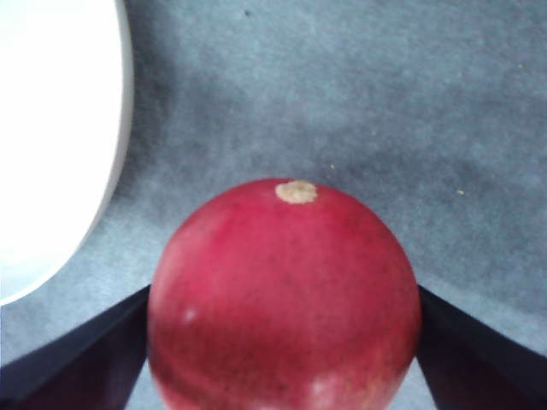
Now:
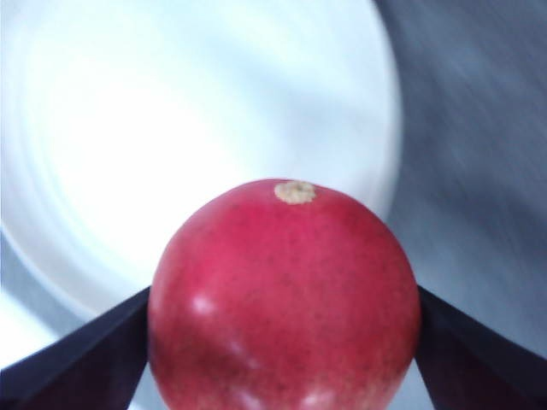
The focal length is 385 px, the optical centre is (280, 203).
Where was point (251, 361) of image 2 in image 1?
moved
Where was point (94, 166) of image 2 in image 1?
out of view
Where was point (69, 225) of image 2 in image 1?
out of view
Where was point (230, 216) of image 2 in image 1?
moved
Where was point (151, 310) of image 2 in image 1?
on the gripper
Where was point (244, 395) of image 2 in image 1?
moved
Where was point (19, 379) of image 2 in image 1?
on the gripper
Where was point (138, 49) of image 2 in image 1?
out of view
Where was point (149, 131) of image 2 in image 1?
out of view
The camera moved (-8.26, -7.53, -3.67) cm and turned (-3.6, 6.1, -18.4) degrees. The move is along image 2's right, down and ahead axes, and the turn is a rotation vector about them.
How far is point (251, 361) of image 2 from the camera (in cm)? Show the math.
In image 1: it moved, so can't triangulate
Depth ≈ 7.8 cm
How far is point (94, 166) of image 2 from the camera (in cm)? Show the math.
In image 1: out of view, so can't triangulate
Depth ≈ 19.9 cm
